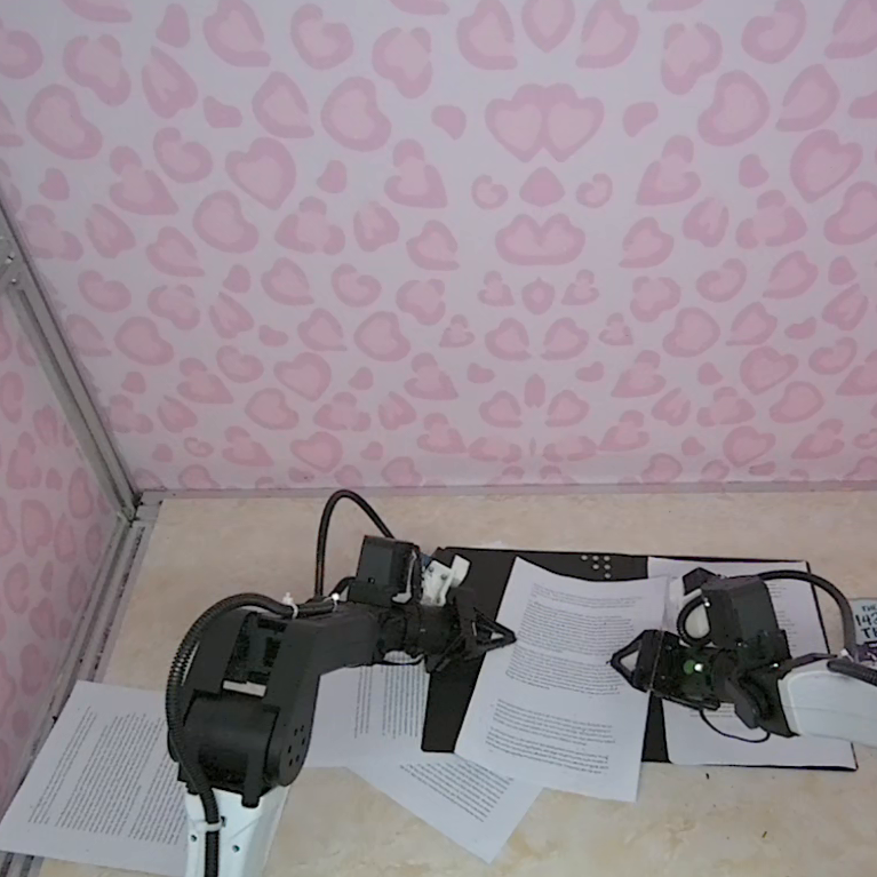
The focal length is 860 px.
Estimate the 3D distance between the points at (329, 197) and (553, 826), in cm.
73.1
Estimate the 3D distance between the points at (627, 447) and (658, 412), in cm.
7.1
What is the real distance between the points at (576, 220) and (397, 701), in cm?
59.3
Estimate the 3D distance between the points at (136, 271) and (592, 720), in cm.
74.5
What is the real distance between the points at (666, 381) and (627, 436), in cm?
9.9
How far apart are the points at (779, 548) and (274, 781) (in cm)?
79.1
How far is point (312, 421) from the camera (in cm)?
117.7
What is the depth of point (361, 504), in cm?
103.6
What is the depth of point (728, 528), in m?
1.201
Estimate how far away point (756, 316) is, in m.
1.066
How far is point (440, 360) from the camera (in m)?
1.107
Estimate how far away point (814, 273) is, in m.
1.019
